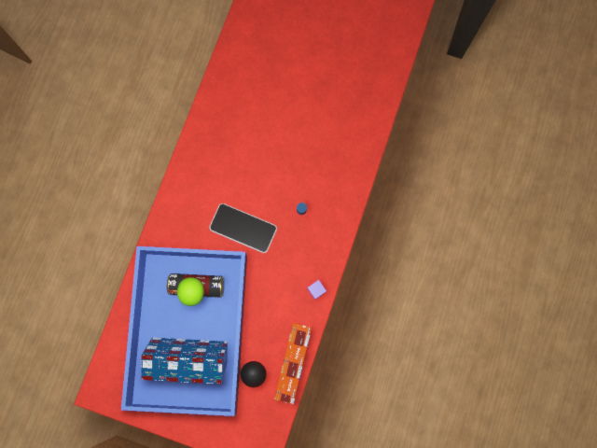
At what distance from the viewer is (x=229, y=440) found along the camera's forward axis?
64.33 inches

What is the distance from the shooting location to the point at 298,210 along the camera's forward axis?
1.705m

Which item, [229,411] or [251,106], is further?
[251,106]

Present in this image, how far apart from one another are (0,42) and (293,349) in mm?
1607

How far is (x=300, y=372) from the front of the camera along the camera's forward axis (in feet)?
5.343

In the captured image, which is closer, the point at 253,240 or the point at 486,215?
the point at 253,240

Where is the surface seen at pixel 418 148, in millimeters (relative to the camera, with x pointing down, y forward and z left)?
(-272, 2486, -434)

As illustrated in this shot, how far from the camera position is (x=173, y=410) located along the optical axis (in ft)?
5.160

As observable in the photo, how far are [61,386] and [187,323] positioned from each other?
2.910ft

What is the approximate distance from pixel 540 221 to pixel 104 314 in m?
1.564

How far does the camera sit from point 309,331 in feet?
5.399

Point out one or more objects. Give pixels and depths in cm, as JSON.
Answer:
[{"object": "phone", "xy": [242, 228], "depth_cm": 171.9}, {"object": "ball", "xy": [253, 374], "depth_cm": 160.1}]

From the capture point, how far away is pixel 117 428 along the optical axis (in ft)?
7.540

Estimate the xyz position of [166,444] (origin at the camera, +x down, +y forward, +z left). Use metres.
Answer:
(0.736, 2.290, 0.441)

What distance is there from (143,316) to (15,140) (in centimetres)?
115.1

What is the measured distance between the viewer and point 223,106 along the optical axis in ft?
5.859

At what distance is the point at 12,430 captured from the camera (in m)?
2.294
